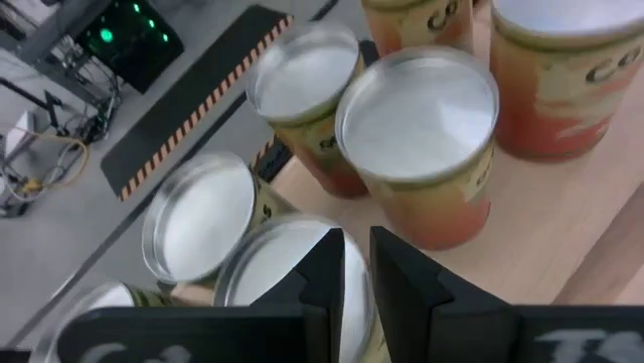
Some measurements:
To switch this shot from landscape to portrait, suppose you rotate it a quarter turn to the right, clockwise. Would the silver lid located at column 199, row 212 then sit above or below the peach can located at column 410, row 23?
Above.
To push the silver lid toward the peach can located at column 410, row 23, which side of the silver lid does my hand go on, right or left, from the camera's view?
Left.
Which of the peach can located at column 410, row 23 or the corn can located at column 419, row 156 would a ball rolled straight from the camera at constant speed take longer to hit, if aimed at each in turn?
The peach can.
